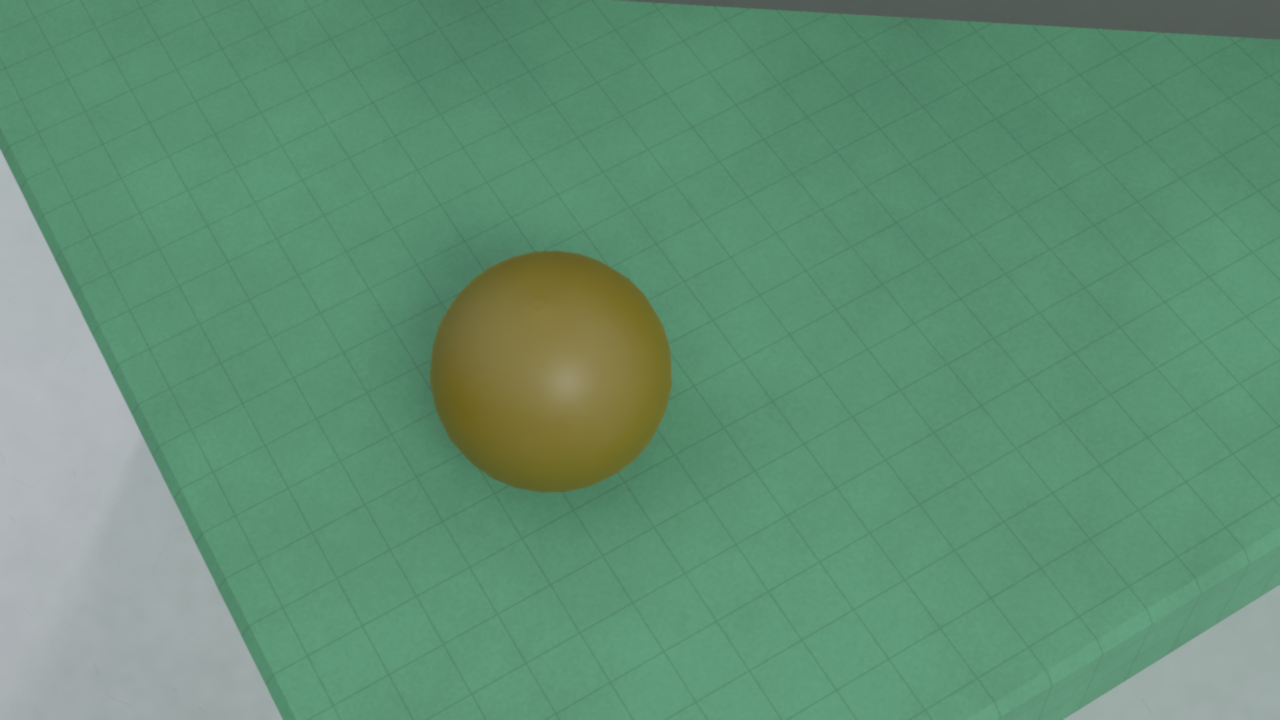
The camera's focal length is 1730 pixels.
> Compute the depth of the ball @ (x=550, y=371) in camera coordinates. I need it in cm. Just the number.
26.6
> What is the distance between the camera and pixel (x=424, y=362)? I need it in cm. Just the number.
31.2
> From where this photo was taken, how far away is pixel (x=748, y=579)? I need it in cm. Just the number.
28.6
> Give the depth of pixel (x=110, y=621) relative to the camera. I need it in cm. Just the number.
125.9
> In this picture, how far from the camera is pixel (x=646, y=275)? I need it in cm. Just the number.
31.9
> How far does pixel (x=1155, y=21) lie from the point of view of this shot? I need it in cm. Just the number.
33.9
